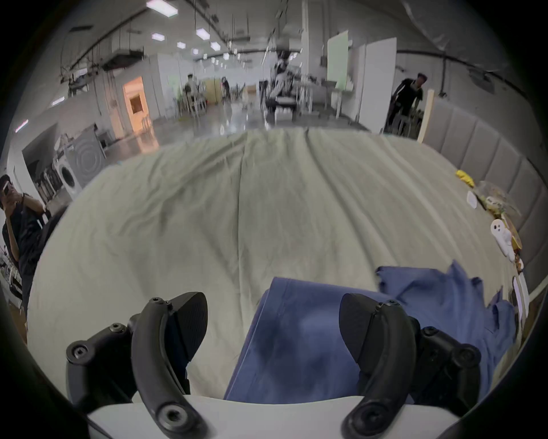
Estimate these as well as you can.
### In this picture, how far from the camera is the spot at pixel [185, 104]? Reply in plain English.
4.131 meters from the camera.

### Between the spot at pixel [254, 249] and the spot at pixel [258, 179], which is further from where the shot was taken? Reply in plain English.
The farther one is the spot at pixel [258, 179].

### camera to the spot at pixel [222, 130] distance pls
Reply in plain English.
Roughly 2.615 meters.

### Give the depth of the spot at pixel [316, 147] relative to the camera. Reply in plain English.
0.449 meters.

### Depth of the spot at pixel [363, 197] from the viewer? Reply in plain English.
Looks like 0.280 meters.

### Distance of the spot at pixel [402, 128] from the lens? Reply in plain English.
Depth: 2.259 meters.

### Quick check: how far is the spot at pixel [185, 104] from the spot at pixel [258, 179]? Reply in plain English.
The distance is about 6.245 meters.

